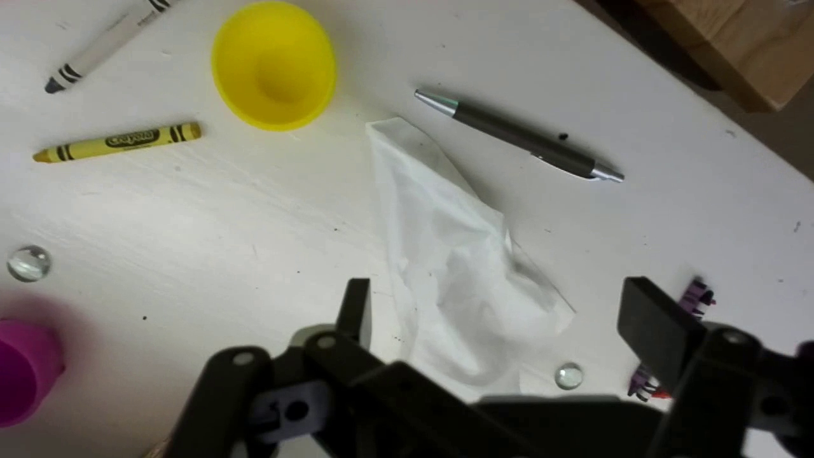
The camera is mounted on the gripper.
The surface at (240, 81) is 1.9 cm above the tabletop.
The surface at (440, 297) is 0.0 cm above the tabletop.
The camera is 27.8 cm above the tabletop.
